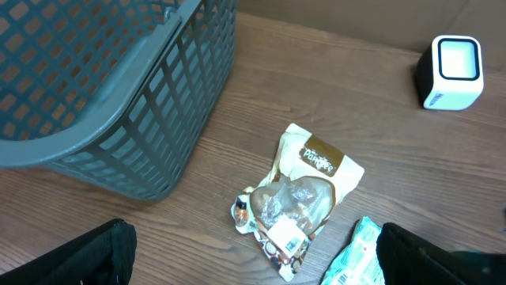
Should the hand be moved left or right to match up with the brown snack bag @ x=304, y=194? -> right
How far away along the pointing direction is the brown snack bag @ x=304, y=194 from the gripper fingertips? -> 260 mm
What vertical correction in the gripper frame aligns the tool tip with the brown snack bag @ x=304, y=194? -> 180 mm down
